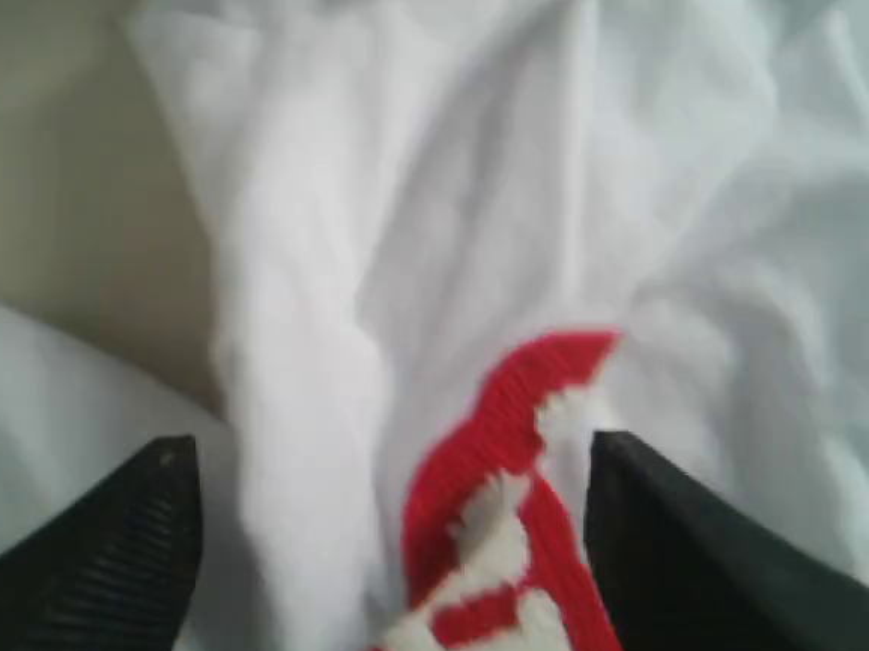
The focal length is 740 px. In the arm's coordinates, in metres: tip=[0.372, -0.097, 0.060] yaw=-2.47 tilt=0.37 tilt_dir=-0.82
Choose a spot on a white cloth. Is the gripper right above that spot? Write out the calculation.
White cloth: pixel (420, 206)
Where the gripper would land: (399, 426)
Error right in the picture: about 0.005 m
Error up in the picture: about 0.054 m
Picture right, in the arm's axes = (cos(yaw), sin(yaw)) = (cos(-2.47), sin(-2.47)) = (-0.783, -0.622)
Picture up, in the arm's axes = (-sin(yaw), cos(yaw)) = (0.622, -0.783)
Move = error right * picture right + error up * picture up = 0.005 * (-0.783, -0.622) + 0.054 * (0.622, -0.783) = (0.030, -0.045) m
New position = tip + move = (0.372, -0.097) + (0.030, -0.045) = (0.402, -0.142) m
Distance to move = sqrt(0.030^2 + (-0.045)^2) = 0.054 m
Lined up (within 0.02 m)? 0.054 >= 0.02, so no
